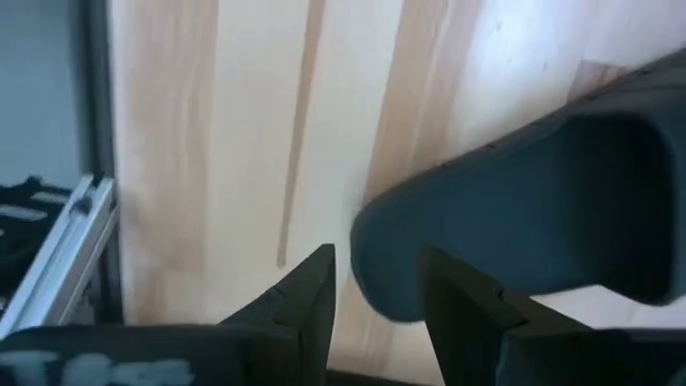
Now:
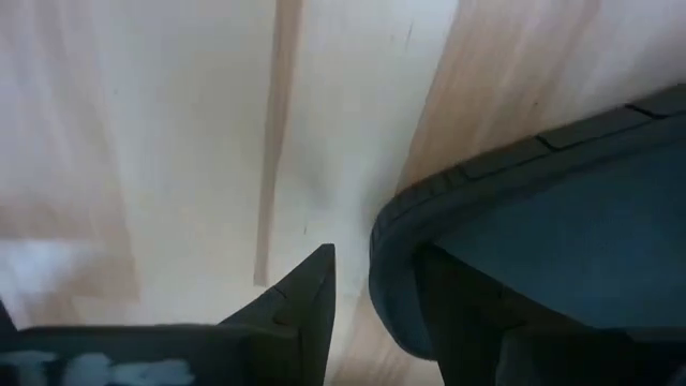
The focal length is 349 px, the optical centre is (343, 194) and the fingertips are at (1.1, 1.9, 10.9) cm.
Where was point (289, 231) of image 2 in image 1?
[302, 222]
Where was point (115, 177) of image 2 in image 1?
[207, 185]
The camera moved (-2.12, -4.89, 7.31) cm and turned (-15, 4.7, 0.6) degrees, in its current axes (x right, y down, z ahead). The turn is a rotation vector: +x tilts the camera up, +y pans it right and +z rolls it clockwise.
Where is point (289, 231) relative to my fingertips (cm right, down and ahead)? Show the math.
Same point in image 1: (302, 222)
Lens distortion: small
Without the rotation = (302, 222) rotated by (15, -4.7, -0.6) degrees = (272, 130)
Parallax in y = 130 - 231 = -101 px
Pixels from centre = 130 - 194 = -64 px
Depth = (focal length * move down - pixels from centre * move ahead) / parallax = (349 * (-4.89) - (-64) * 7.31) / (-101) = (-1706.61 - (-467.84)) / (-101) = -1238.77 / (-101) = 12.3 cm
Right of the camera = (x - centre x) * depth / focal length = (289 - 343) * 12.3 / 349 = -1.9 cm
Down from the camera = (y - centre y) * depth / focal length = (231 - 194) * 12.3 / 349 = 1.3 cm
Offset = (right, down, depth) - fingertips = (-1.9, 1.3, 12.3) - (1.1, 1.9, 10.9) = (-3.0, -0.6, 1.4) cm
If I closed now, would that point be between the fingertips? maybe
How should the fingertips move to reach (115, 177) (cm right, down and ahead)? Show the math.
Same point in image 1: (207, 185)
Lens distortion: small
Without the rotation = (207, 185) rotated by (15, -4.7, -0.6) degrees = (165, 90)
Parallax in y = 90 - 177 = -87 px
Pixels from centre = 90 - 194 = -104 px
Depth = (focal length * move down - pixels from centre * move ahead) / parallax = (349 * (-4.89) - (-104) * 7.31) / (-87) = (-1706.61 - (-760.24)) / (-87) = -946.37 / (-87) = 10.9 cm
Right of the camera = (x - centre x) * depth / focal length = (115 - 343) * 10.9 / 349 = -7.1 cm
Down from the camera = (y - centre y) * depth / focal length = (177 - 194) * 10.9 / 349 = -0.5 cm
Offset = (right, down, depth) - fingertips = (-7.1, -0.5, 10.9) - (1.1, 1.9, 10.9) = (-8.2, -2.4, 0.0) cm
If I closed now, would that point be between the fingertips? no
